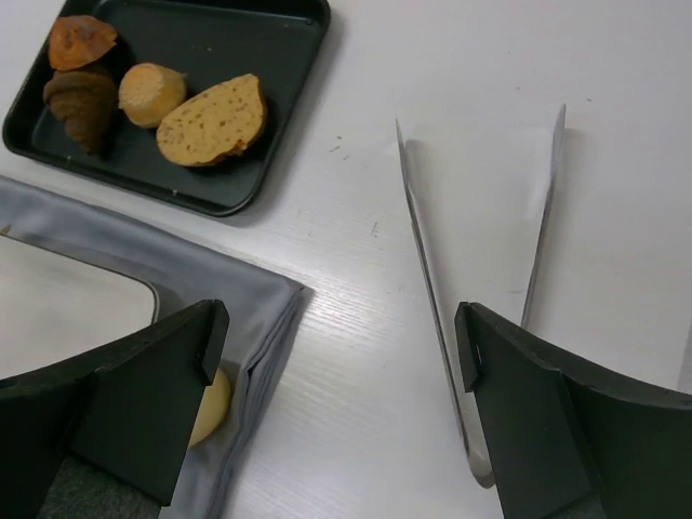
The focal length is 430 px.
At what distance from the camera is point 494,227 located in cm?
33.0

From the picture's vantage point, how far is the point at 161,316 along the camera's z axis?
0.36 m

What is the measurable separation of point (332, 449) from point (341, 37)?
1.212 feet

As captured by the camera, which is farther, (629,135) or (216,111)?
(216,111)

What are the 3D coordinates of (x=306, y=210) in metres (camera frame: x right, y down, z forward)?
(-0.043, -0.041, 0.374)

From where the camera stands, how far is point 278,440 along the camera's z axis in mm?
333

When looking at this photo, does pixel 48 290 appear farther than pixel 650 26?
Yes

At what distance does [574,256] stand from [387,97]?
207 mm

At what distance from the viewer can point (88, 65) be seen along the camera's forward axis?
43.2 centimetres

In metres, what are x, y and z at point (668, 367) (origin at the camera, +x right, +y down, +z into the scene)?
(0.208, 0.074, 0.279)

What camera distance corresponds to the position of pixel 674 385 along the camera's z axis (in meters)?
0.28

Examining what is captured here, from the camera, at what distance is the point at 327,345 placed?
34.1 cm

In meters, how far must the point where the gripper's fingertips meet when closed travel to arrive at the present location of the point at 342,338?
0.20

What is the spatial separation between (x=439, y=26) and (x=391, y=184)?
158 millimetres

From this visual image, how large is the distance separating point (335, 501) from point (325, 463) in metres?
0.03

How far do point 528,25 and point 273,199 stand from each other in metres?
0.27

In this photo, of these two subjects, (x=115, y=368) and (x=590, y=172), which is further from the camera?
(x=590, y=172)

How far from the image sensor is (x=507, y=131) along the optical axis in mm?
345

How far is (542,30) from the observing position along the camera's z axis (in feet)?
1.18

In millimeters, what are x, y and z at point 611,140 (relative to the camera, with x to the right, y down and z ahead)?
(196, -89, 323)

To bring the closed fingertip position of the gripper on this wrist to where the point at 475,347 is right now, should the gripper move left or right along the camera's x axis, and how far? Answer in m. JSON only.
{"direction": "right", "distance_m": 0.044}

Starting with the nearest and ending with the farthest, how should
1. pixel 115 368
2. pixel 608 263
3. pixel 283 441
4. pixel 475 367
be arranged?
pixel 115 368
pixel 475 367
pixel 608 263
pixel 283 441

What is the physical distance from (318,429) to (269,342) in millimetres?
78

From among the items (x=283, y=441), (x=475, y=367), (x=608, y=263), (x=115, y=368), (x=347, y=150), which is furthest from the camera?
(x=347, y=150)

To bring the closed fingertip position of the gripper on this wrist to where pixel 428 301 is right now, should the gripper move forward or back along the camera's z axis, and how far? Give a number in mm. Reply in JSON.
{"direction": "forward", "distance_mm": 180}

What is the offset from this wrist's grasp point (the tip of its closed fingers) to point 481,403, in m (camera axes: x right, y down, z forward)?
(0.044, 0.026, -0.020)

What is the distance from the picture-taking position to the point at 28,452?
0.216 feet
